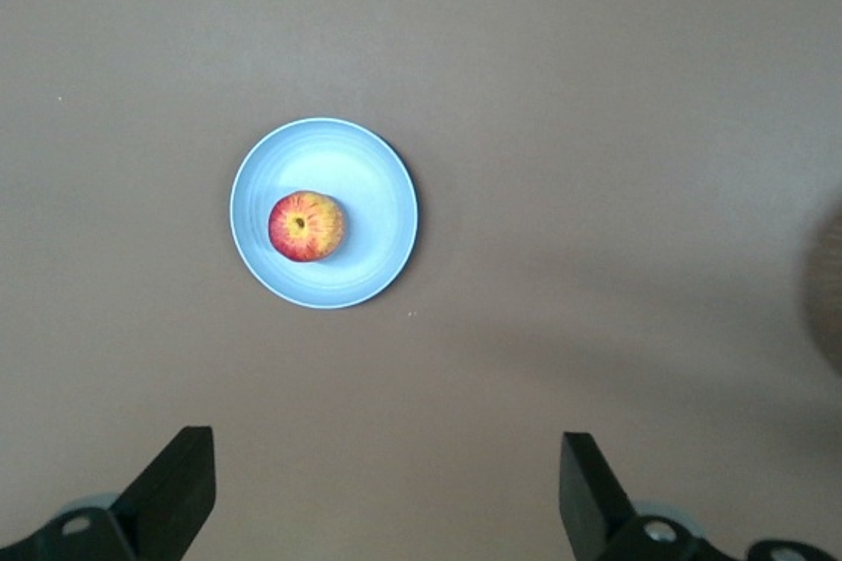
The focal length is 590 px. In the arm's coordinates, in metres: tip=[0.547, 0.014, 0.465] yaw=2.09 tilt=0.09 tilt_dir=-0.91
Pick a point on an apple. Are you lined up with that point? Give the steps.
Apple: at (307, 223)
Going straight down, the gripper lands at: (454, 258)
Error right in the image ≈ -0.139 m
Error up in the image ≈ 0.043 m
Image right, in the arm's axes = (cos(yaw), sin(yaw)) = (cos(2.09), sin(2.09)) = (-0.496, 0.868)
Image up, in the arm's axes = (-sin(yaw), cos(yaw)) = (-0.868, -0.496)
Move = error right * image right + error up * image up = -0.139 * (-0.496, 0.868) + 0.043 * (-0.868, -0.496) = (0.032, -0.142) m
Target = tip + move = (0.547, 0.014) + (0.032, -0.142) = (0.579, -0.128) m
Distance to move = sqrt(0.032^2 + (-0.142)^2) = 0.146 m
Lined up (within 0.02 m)? 0.146 >= 0.02, so no
